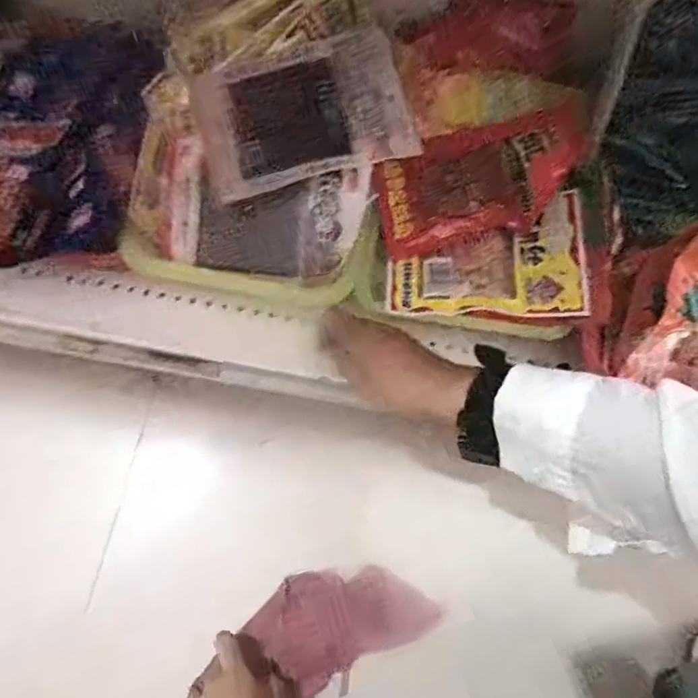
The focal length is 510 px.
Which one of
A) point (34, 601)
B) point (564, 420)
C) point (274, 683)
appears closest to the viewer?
point (564, 420)

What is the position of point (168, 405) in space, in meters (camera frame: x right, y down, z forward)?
(-0.338, 0.107, 0.964)

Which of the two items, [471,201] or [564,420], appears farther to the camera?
[471,201]

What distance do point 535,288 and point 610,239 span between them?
6.4 cm

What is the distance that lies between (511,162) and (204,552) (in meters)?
0.823

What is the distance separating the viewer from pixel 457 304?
16.15 inches

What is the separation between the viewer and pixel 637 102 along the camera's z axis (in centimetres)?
38.1

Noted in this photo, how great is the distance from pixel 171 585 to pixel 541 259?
31.71 inches

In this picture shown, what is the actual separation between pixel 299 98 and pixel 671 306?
1.126 ft

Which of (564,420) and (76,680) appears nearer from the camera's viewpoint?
(564,420)

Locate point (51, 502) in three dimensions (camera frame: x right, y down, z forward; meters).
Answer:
(-0.452, 0.233, 0.783)

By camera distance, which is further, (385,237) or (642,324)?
(385,237)

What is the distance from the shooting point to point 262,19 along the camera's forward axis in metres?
0.446

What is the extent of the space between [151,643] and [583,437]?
0.816 metres

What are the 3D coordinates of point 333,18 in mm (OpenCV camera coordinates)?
(-14, -284, 443)

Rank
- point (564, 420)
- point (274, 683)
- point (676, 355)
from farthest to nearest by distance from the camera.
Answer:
point (274, 683) > point (676, 355) > point (564, 420)

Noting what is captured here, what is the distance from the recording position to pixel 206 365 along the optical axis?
18.40 inches

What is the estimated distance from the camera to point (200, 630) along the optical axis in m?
0.878

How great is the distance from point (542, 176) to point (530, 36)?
0.367 ft

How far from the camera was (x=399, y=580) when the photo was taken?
515 mm

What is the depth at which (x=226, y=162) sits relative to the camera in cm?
44.6

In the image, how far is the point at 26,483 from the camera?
2.510 ft

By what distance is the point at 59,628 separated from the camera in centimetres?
73.5
